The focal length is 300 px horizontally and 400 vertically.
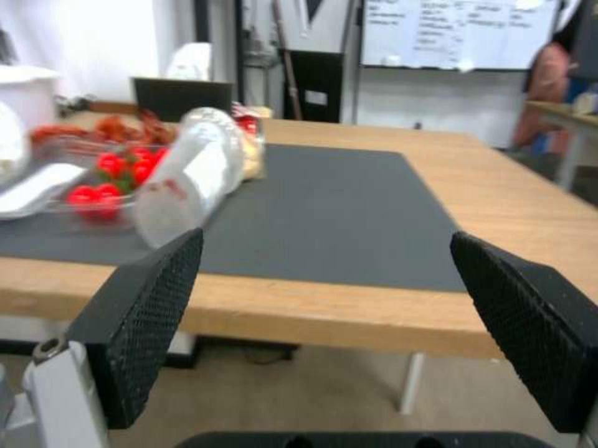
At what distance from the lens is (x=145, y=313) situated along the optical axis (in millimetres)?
75

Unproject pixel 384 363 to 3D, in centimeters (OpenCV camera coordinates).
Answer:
(32.5, 40.3, 119.1)

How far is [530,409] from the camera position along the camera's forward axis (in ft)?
3.46

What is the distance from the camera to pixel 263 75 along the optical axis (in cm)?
184.0

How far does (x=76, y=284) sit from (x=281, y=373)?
95.9 cm

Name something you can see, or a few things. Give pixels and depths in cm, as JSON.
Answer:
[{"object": "dark grey mat", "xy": [324, 205], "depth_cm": 39.4}]

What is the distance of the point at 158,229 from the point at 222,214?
9.1cm

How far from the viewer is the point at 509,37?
231.8 cm

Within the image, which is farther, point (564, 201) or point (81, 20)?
point (81, 20)

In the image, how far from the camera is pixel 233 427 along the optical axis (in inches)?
37.78

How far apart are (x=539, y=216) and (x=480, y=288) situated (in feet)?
1.26

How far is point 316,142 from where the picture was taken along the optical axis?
651 millimetres

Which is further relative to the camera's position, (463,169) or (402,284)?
(463,169)

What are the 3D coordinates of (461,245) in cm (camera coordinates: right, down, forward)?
(6.0, 0.5, 11.4)

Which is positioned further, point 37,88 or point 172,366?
point 172,366

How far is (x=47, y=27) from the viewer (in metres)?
0.75

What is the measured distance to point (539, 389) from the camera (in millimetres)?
80

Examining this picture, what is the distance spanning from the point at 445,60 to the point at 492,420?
205.2cm
